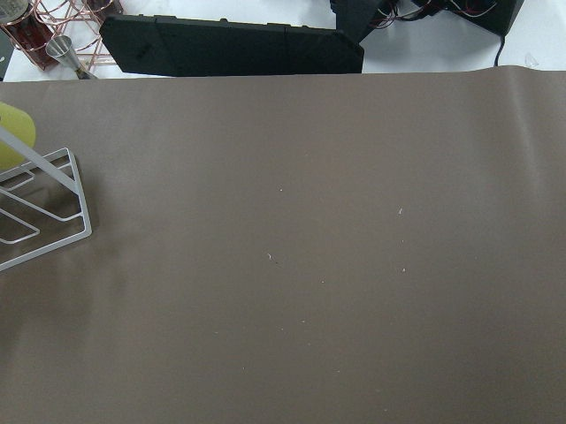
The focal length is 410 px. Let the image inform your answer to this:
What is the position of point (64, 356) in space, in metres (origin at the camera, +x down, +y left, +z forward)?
(0.162, 0.251, 0.468)

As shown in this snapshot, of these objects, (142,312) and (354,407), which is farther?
(142,312)

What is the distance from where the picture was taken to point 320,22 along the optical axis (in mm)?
736

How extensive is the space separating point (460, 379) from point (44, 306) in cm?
47.7

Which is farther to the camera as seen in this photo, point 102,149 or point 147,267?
point 102,149

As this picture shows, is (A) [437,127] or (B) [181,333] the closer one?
(B) [181,333]

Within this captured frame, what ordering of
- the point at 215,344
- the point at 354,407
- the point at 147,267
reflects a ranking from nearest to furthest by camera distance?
1. the point at 354,407
2. the point at 215,344
3. the point at 147,267

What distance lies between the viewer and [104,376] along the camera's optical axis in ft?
1.50

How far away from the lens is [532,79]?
0.54 metres

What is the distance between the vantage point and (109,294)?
0.49 m

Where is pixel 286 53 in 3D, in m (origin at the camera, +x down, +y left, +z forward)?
(-0.227, -0.005, 0.578)

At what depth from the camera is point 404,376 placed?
0.43 meters

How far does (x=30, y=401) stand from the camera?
17.90 inches

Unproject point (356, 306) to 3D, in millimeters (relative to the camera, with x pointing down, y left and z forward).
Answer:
(103, -82, 458)

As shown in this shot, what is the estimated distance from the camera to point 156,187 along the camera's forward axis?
1.751ft

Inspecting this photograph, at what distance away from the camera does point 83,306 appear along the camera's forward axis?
487mm

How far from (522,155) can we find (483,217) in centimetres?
9.9

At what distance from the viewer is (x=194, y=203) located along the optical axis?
0.52 meters

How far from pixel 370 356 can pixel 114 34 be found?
565 millimetres

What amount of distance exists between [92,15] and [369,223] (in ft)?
2.03

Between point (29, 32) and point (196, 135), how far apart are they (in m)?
0.38

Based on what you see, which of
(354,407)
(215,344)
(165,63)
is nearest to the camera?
(354,407)

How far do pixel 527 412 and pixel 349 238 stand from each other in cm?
24.9
